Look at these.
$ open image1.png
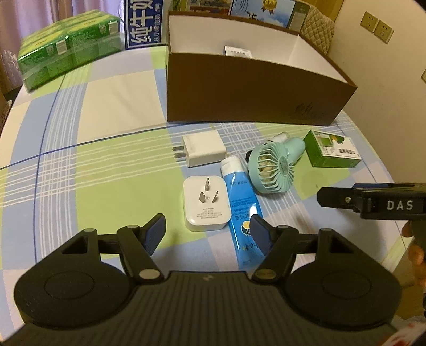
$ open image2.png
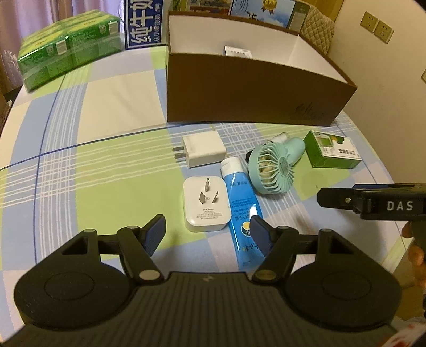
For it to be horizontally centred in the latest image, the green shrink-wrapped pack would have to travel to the right.
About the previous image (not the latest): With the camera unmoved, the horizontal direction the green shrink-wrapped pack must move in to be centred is right.
